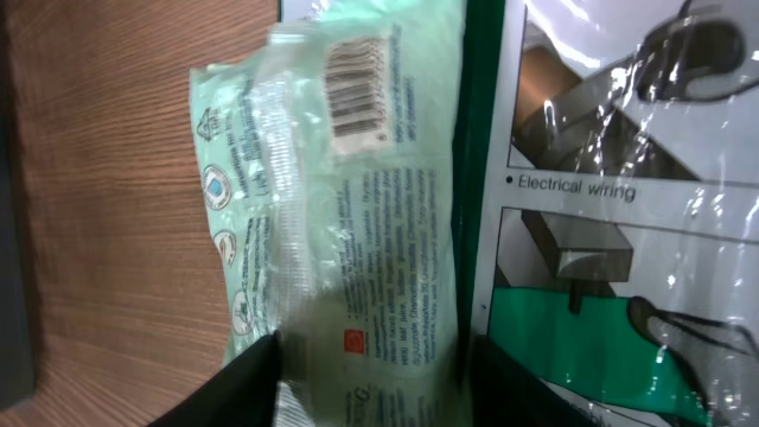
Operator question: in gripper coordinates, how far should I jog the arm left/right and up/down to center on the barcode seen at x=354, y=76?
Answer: Go 0.5 cm to the left and 6.3 cm up.
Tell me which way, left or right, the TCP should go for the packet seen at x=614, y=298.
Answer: Right, I think.
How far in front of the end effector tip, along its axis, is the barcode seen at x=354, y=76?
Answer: 1.8 cm along the approach axis.
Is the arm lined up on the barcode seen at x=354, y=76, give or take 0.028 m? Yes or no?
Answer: no
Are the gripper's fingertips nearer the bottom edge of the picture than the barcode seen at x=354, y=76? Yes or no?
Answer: Yes.
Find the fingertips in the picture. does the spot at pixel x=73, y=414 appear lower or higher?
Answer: In the picture, the spot at pixel x=73, y=414 appears lower than the fingertips.
